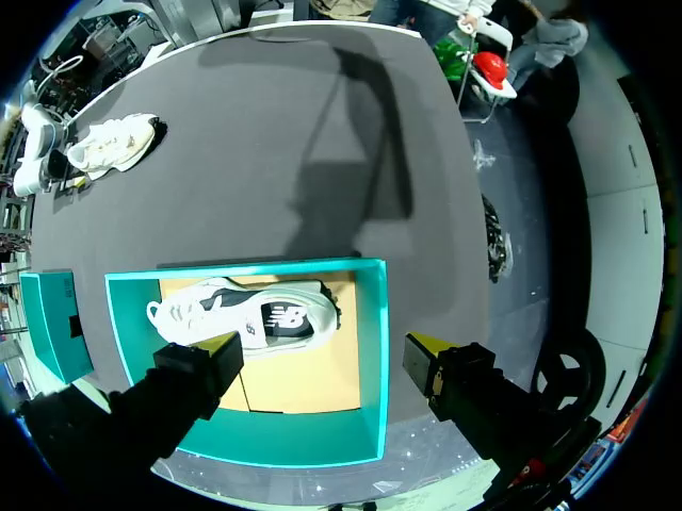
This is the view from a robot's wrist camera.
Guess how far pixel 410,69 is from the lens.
0.374 m.
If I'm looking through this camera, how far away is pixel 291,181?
0.352 m.
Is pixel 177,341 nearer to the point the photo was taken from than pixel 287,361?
Yes.
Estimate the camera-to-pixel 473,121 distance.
1.256 m.
